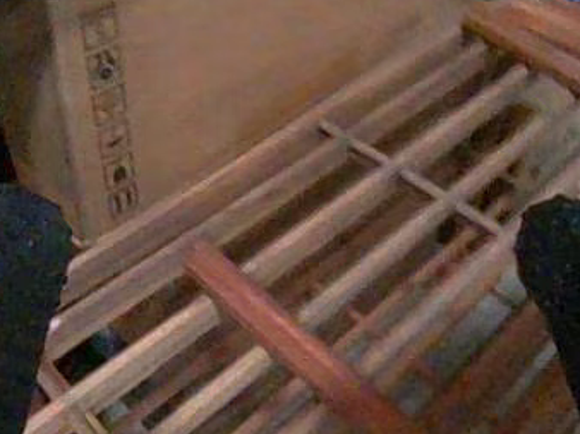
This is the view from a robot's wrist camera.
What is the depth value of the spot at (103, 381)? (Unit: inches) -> 14.5
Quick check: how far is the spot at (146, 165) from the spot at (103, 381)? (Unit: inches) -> 6.7
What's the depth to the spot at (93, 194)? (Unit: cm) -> 45.8
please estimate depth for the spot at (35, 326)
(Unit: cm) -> 8.6
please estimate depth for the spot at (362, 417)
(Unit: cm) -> 33.2
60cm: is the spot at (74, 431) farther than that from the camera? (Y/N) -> N
